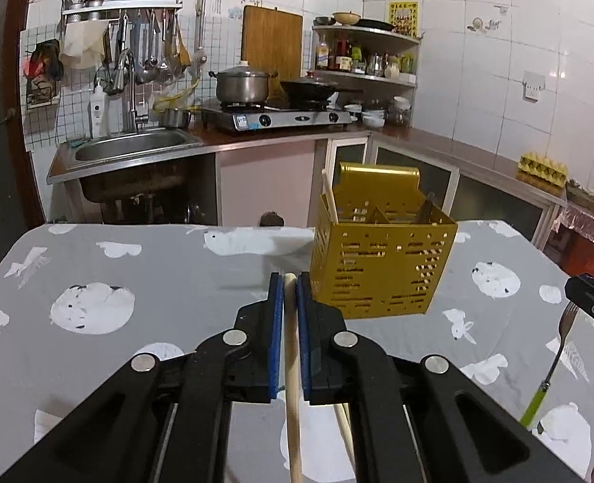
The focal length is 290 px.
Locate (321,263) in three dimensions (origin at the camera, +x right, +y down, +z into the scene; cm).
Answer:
(2.6, 2.4, 31.8)

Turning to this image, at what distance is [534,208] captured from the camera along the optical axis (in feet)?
3.134

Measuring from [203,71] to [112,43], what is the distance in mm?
519

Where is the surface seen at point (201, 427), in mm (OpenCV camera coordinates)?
(-17, 35, 44)

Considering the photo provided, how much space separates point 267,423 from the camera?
22.1 cm

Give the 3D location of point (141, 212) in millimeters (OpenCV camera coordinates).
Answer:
(-696, -116, 1187)

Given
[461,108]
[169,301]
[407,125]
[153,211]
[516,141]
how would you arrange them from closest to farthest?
[169,301] < [153,211] < [516,141] < [461,108] < [407,125]

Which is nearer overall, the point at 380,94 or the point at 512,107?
the point at 512,107

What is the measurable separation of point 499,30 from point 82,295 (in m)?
2.140

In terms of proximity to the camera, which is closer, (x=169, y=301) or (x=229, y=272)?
(x=169, y=301)

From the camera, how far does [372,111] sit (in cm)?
184.6

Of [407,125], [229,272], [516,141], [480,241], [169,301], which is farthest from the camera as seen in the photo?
[407,125]

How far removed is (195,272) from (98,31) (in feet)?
3.886

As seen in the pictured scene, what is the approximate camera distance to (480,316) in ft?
1.120

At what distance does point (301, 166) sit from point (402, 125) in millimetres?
918

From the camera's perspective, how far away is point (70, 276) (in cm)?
32.1

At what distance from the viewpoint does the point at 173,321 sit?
0.305 m

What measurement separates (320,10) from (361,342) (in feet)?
7.040

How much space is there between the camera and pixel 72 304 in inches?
11.16

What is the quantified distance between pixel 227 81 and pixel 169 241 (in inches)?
38.28

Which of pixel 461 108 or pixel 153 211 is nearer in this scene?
pixel 153 211

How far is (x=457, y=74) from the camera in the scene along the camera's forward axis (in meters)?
1.443

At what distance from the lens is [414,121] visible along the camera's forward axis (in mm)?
1818
